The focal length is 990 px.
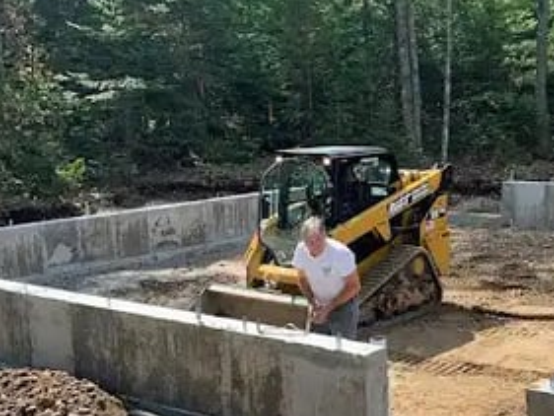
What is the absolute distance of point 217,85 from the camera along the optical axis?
24.1 meters

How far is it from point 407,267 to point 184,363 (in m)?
3.97

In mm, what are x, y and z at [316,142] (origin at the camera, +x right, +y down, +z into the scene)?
(954, -1555, 23832)

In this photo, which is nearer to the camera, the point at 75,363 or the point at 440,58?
the point at 75,363

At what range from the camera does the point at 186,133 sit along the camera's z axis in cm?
2376

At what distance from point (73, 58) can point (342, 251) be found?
18.0 metres

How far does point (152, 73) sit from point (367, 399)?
61.1 feet

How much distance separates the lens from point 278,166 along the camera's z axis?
33.1 ft

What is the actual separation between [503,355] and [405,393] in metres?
1.43

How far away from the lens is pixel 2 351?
825cm

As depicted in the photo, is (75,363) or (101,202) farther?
(101,202)

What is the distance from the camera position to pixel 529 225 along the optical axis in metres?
16.2

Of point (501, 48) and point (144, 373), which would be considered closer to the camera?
point (144, 373)

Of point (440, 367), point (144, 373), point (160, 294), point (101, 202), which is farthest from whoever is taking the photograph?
point (101, 202)

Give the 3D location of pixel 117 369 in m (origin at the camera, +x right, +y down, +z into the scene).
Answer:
(-1.13, 1.16, 7.22)

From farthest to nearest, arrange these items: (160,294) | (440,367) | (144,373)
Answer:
1. (160,294)
2. (440,367)
3. (144,373)

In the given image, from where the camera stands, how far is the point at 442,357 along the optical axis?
8.69 metres

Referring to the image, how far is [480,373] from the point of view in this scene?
26.5 ft

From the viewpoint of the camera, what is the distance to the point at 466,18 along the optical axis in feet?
82.7

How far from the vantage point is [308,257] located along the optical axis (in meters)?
7.11

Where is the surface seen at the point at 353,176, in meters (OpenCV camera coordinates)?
(0.78, -0.32, 9.97)

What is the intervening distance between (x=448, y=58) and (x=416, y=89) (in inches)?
49.5

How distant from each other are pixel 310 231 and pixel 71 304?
1902 millimetres
